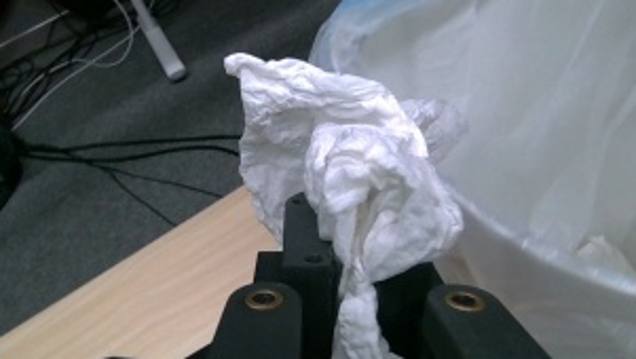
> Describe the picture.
A black gripper holds a crumpled white tissue above the edge of a light wooden surface, beside a bin with a translucent liner, with cables on a grey floor behind.
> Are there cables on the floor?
Yes, several cables are lying on the floor.
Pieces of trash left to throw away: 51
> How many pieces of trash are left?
51 pieces.
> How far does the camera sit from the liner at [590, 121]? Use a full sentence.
Seen from the camera, the liner at [590, 121] lies at a depth of 0.284 m.
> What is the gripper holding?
A crumpled white tissue.
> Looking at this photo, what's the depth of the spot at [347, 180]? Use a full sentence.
Along the camera's viewing axis, the spot at [347, 180] is 0.088 m out.
